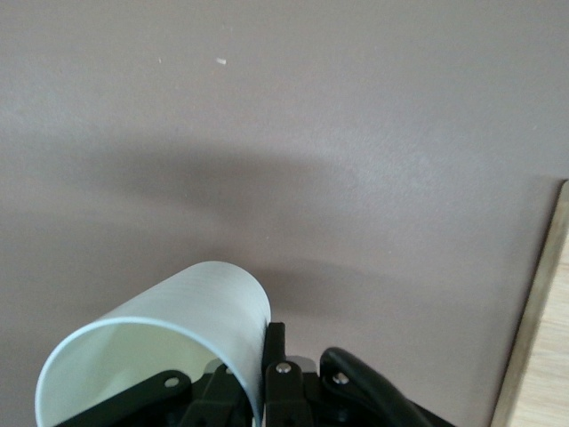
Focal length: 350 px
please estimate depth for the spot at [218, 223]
Roughly 0.225 m from the viewpoint.
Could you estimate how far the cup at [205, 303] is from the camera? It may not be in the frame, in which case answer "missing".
Depth: 0.122 m.
